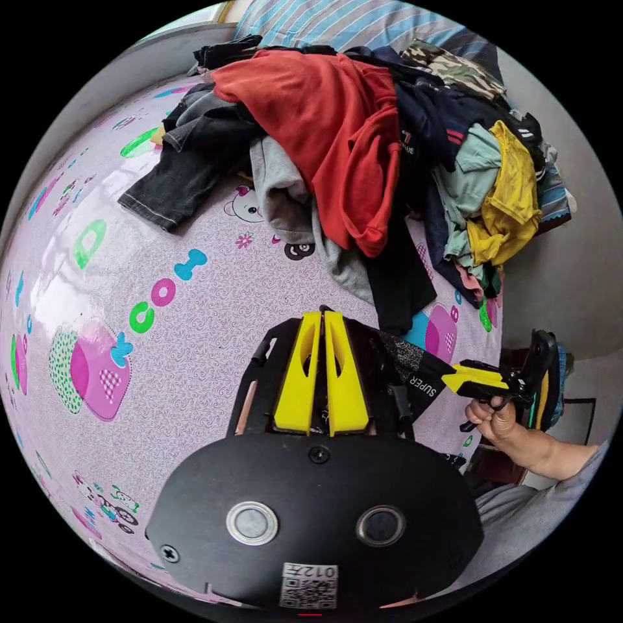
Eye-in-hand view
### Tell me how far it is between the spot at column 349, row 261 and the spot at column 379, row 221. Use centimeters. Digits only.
10.6

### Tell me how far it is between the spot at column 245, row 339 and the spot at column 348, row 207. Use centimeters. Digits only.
19.4

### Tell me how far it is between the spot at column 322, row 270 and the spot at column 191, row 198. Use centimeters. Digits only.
23.1

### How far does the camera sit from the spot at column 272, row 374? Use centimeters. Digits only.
8.0

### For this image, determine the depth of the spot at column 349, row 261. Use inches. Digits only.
10.7

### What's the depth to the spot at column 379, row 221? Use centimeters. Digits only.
16.6

